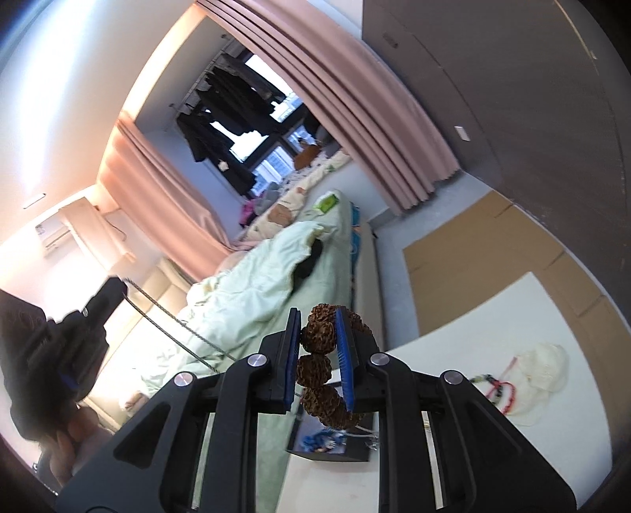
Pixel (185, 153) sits 2.435 m from the camera.
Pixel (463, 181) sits 1.411 m from the camera.
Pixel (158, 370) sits 1.061 m from the camera.
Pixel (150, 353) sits 1.172 m from the camera.
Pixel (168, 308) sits 2.125 m from the camera.
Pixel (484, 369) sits 0.222 m from the camera.
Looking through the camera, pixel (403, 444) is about 0.040 m away.
